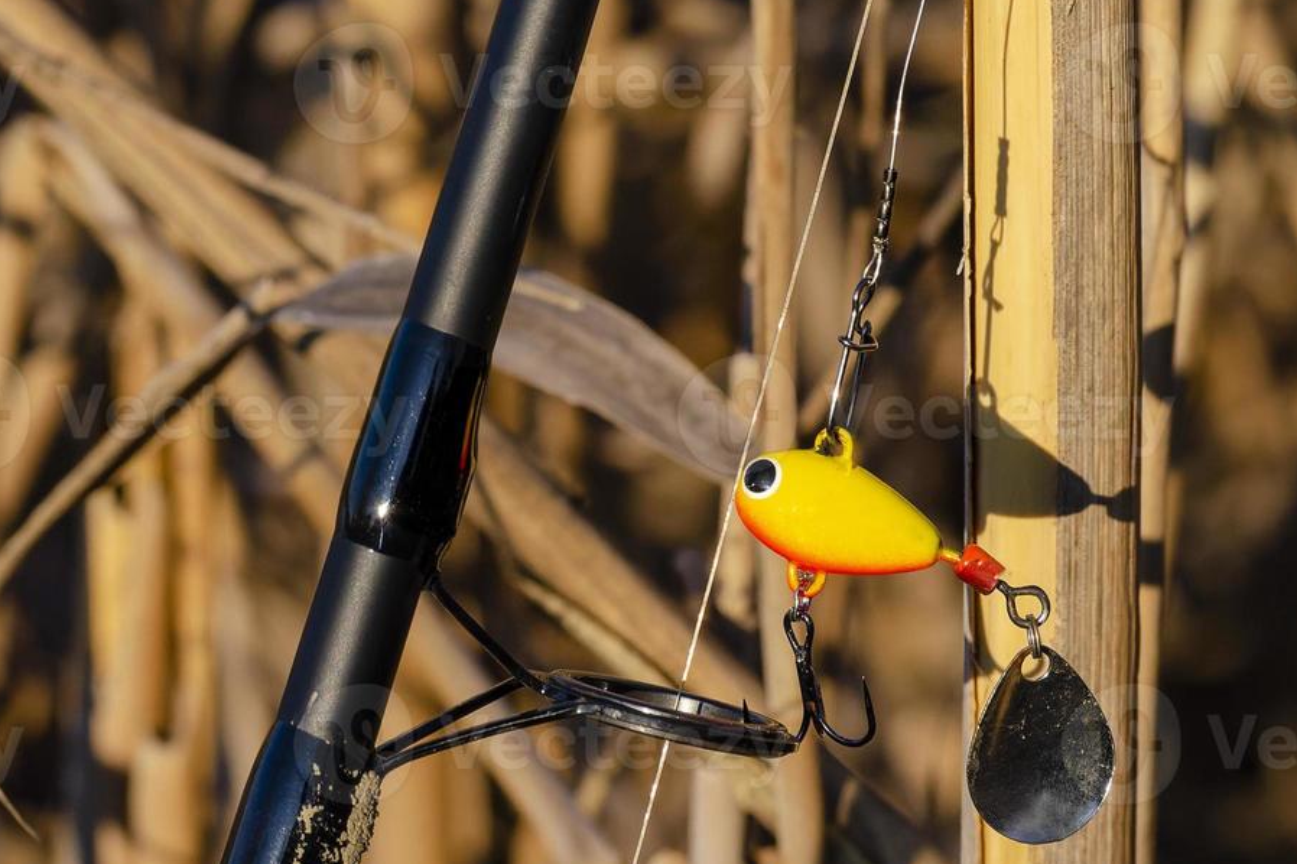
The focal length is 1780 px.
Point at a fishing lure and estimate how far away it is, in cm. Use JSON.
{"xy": [888, 533], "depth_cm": 17.9}
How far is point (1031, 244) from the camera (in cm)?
20.4
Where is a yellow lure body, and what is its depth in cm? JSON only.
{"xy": [832, 516], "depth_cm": 17.8}
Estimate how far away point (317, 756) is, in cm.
16.4
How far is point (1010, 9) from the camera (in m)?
0.20
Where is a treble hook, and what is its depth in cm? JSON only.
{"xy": [815, 688], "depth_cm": 18.7}
